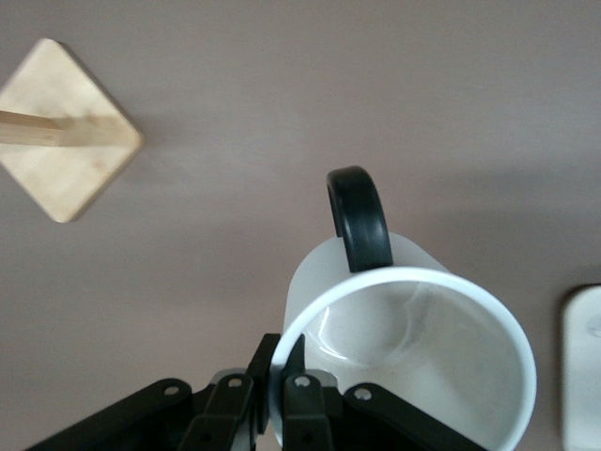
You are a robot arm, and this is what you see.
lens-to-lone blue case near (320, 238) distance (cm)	lone blue case not found
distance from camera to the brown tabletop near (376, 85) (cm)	38.8
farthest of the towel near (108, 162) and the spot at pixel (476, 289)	not in this picture
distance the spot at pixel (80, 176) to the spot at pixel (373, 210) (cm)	43.4
